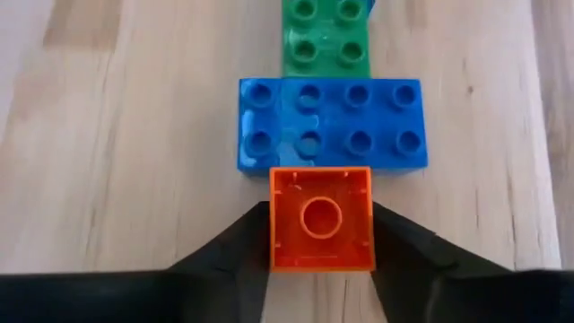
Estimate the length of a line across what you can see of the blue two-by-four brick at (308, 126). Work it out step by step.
Physical size ≈ 6.1 cm
Opposite edges: (239, 126), (423, 126)
Size in the image = 423 − 239 = 184 px
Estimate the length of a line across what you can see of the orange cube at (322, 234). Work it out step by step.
Physical size ≈ 3.1 cm
Opposite edges: (322, 168), (322, 271)
Size in the image = 271 − 168 = 103 px
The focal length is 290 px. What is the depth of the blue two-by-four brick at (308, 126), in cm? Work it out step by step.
Depth = focal length × physical size / size in the image = 290 × 6.1 / 184 = 9.6 cm
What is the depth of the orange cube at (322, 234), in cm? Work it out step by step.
Depth = focal length × physical size / size in the image = 290 × 3.1 / 103 = 8.7 cm
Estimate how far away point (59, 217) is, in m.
0.109
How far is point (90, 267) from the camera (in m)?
0.106
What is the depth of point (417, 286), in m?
0.067
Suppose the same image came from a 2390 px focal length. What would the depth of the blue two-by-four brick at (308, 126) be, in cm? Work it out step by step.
Depth = focal length × physical size / size in the image = 2390 × 6.1 / 184 = 79.2 cm
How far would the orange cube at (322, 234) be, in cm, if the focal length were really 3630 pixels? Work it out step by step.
Depth = focal length × physical size / size in the image = 3630 × 3.1 / 103 = 109.3 cm
